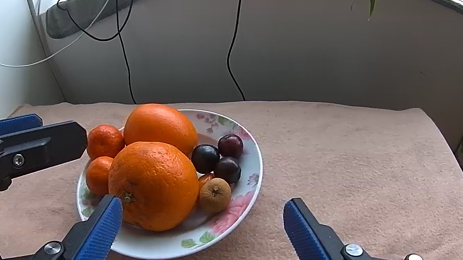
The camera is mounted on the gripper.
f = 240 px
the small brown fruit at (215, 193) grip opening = 2.5 cm
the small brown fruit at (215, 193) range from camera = 18.1 cm
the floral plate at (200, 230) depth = 17.7 cm
